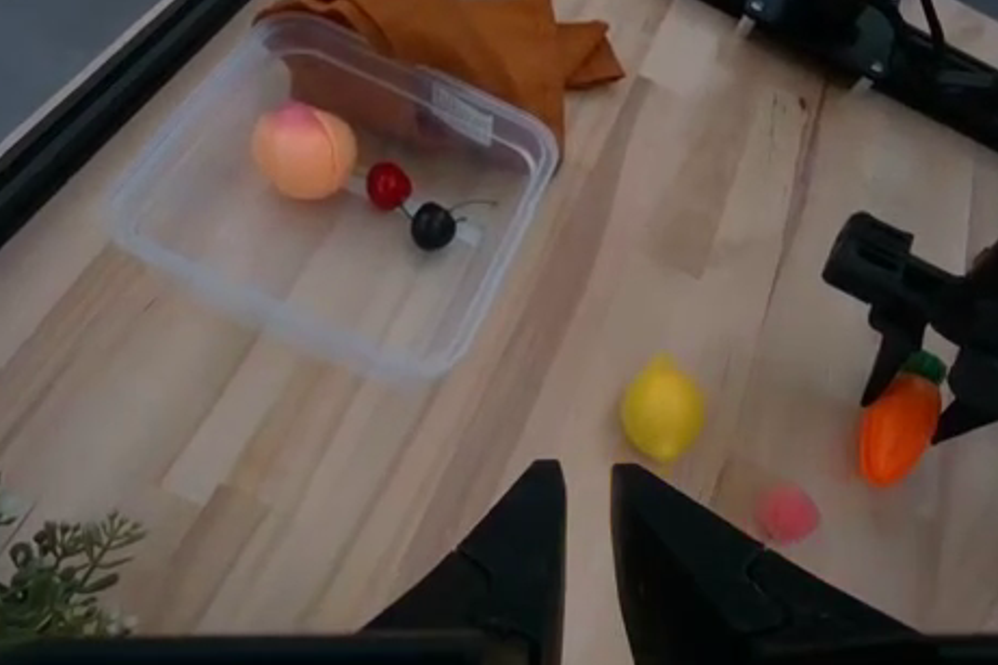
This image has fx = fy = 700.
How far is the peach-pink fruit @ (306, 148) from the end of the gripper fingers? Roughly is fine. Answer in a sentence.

The distance separating the peach-pink fruit @ (306, 148) from the fingertips is 31 centimeters.

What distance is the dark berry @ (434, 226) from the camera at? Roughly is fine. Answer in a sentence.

As far as I can tell, the dark berry @ (434, 226) is 39 centimeters from the camera.

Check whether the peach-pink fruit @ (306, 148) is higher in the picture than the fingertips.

Yes.

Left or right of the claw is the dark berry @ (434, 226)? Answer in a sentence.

With the gripper as reference, the dark berry @ (434, 226) sits to the left.

